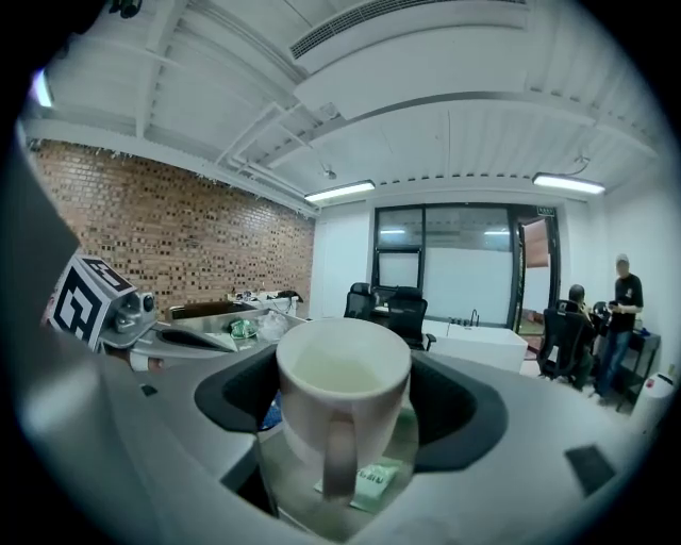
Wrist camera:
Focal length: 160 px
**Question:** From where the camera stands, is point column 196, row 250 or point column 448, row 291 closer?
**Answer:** Point column 196, row 250.

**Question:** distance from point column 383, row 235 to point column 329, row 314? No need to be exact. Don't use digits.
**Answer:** One hundred ninety-eight centimetres.

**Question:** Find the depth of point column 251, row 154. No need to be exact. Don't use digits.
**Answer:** One hundred eighty-five centimetres.

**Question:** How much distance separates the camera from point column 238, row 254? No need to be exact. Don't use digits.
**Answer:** Two hundred twenty-two centimetres.

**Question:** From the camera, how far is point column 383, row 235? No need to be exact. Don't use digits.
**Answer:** Three hundred twelve centimetres.

